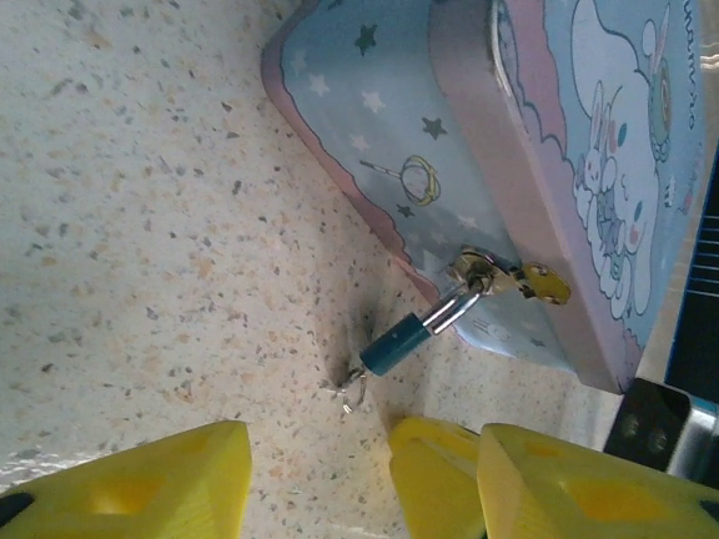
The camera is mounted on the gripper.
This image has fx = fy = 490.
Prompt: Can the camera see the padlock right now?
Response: yes

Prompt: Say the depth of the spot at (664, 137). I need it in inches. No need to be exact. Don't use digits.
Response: seven inches

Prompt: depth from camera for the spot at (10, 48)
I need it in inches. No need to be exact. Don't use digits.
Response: four inches

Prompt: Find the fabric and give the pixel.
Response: not visible

